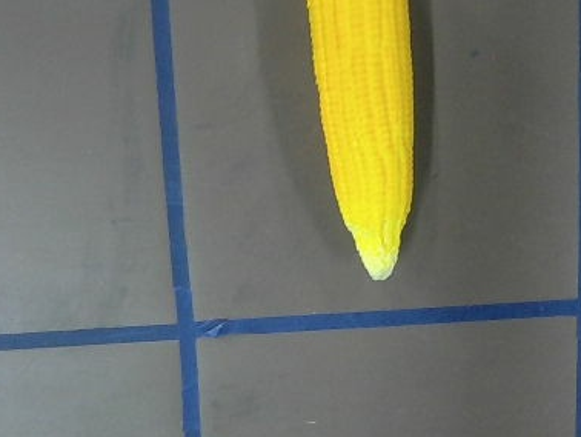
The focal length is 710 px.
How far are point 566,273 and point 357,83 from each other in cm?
17.5

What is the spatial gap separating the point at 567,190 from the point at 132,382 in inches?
10.98

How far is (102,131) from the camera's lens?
39.9cm

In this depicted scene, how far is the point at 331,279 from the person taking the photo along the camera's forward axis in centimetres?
42.1

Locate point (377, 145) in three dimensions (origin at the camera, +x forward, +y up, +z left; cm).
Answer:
(36.6, 3.7, -4.4)

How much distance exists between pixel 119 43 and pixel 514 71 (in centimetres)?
22.1

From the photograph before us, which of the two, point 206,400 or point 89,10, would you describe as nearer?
point 89,10

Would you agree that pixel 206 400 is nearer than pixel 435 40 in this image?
No

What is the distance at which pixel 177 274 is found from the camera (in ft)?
1.365

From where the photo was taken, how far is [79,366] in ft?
1.389

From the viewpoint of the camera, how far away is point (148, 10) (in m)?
0.389

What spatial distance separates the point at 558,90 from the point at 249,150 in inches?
6.96

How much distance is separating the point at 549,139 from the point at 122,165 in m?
0.243

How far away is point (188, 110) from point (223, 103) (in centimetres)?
2.0

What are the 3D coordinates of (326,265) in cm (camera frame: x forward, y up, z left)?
(41.9, -2.7, -2.1)

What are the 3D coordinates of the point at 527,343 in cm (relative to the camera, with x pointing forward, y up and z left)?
(43.4, -7.5, -14.1)

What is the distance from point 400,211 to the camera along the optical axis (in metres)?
0.380

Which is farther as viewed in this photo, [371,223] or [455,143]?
[455,143]

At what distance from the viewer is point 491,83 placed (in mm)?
405

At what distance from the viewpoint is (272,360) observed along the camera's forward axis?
428 millimetres

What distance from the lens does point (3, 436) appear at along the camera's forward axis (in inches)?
16.86
